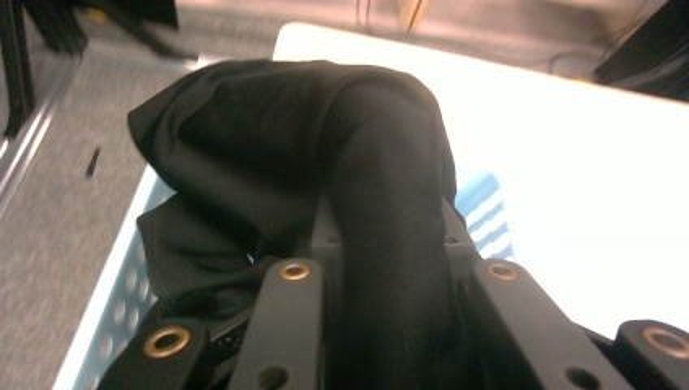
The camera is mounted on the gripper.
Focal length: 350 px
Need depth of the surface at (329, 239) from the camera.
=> 84 millimetres
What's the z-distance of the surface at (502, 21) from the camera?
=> 1663 millimetres
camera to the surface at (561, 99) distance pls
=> 474 millimetres
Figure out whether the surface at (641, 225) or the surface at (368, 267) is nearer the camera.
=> the surface at (368, 267)
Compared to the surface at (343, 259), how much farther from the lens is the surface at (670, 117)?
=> 426 millimetres
